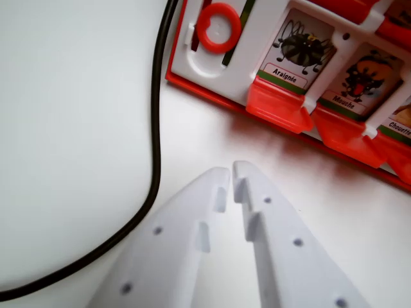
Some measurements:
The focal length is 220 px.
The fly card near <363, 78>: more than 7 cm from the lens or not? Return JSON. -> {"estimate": true}
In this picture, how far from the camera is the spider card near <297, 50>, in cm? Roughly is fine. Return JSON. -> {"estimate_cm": 10}
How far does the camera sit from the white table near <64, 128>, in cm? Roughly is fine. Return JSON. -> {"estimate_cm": 12}
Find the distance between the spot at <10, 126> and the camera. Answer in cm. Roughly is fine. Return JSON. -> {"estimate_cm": 12}
